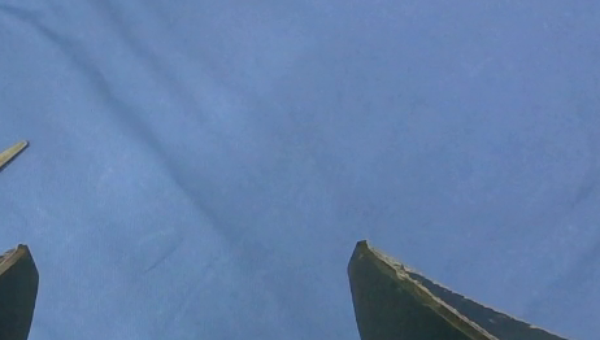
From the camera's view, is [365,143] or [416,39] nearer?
[365,143]

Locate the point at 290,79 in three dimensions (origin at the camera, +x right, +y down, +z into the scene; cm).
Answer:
(-0.7, -5.0, 31.9)

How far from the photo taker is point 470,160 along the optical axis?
12.97 inches

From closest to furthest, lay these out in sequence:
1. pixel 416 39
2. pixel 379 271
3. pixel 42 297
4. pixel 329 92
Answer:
pixel 379 271 → pixel 42 297 → pixel 329 92 → pixel 416 39

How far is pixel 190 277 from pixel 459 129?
171 mm

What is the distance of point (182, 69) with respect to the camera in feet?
1.000

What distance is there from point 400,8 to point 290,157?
12.0cm

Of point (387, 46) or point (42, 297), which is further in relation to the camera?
point (387, 46)

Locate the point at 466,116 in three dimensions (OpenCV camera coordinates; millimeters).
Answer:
(91, -30, 338)

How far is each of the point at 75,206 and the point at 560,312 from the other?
0.831ft

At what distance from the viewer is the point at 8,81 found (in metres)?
0.278

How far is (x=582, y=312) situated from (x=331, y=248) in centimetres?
13.4

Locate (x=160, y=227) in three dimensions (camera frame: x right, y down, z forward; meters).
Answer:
(-0.070, 0.029, 0.274)

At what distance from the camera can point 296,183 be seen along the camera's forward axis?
0.984 ft

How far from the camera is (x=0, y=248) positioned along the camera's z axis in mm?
251

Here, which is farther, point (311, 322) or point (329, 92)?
point (329, 92)

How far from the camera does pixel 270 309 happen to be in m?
0.275

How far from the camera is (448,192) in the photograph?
12.57 inches

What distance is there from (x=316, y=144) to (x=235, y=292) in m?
0.091

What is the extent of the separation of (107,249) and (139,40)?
11.8 cm

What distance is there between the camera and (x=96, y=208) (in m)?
0.269

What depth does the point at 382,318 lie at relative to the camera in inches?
5.04

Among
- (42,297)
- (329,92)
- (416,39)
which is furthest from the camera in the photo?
(416,39)
